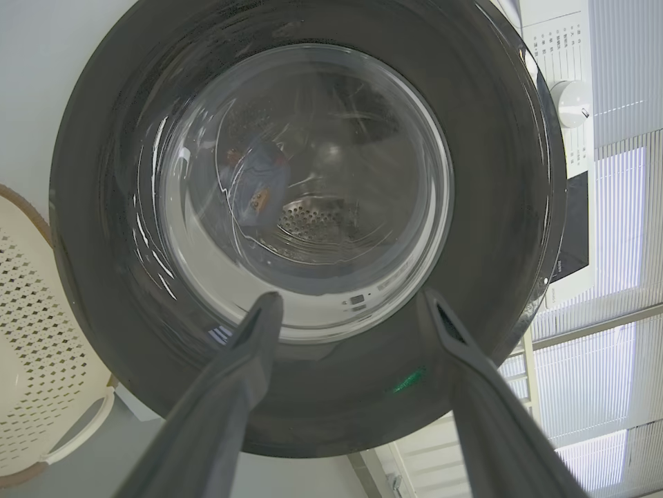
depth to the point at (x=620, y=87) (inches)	39.6
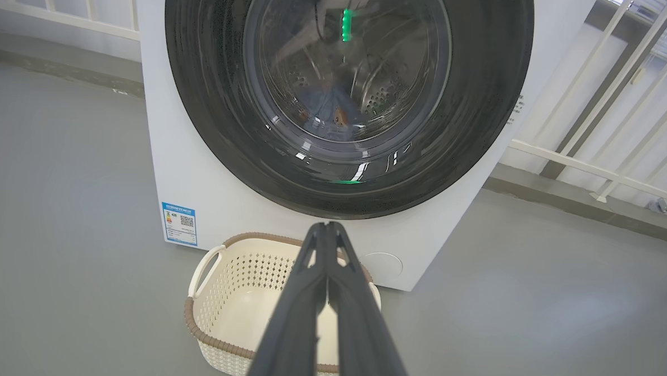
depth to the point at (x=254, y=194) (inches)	20.1
